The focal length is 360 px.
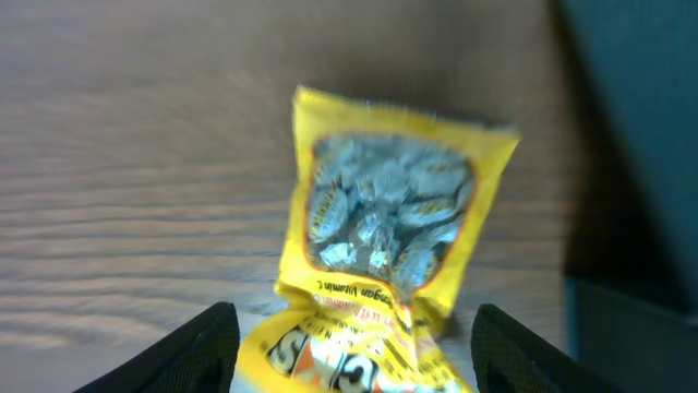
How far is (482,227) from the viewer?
186 mm

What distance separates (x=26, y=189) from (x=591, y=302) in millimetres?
308

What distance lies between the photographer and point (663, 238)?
0.111 m

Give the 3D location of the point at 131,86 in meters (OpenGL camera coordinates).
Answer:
(-0.128, 0.064, -0.204)

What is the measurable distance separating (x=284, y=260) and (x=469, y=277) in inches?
3.80

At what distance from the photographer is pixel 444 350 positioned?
0.186m

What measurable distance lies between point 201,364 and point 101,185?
0.177 m

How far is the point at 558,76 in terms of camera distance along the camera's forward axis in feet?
0.607

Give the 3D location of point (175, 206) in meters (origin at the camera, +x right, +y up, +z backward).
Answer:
(-0.100, -0.005, -0.200)

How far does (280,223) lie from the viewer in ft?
0.639

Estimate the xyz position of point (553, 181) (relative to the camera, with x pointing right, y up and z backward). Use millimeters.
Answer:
(105, 8, -184)

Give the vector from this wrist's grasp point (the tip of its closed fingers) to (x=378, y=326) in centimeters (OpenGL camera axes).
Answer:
(1.2, -2.1, -5.6)

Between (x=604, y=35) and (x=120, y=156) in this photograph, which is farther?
(x=120, y=156)

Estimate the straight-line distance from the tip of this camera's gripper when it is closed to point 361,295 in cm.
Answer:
6.0

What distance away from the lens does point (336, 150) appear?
0.157 m

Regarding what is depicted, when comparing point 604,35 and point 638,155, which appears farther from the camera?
point 604,35

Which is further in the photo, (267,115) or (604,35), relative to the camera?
(267,115)

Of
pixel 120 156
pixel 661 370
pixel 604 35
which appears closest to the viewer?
pixel 661 370

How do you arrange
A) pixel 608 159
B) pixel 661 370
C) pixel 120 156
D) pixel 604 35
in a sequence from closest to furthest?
pixel 661 370
pixel 604 35
pixel 608 159
pixel 120 156

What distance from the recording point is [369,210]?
15.4cm

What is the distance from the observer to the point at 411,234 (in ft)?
0.507

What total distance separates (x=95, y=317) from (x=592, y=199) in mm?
282

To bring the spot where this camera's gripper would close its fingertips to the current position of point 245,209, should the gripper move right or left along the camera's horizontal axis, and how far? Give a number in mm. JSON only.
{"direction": "left", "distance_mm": 58}

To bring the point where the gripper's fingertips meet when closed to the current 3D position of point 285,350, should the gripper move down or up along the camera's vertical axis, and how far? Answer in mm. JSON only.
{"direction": "down", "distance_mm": 31}

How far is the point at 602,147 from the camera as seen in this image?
0.598 feet

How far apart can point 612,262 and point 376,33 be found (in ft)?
0.567

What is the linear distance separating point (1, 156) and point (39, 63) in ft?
0.196
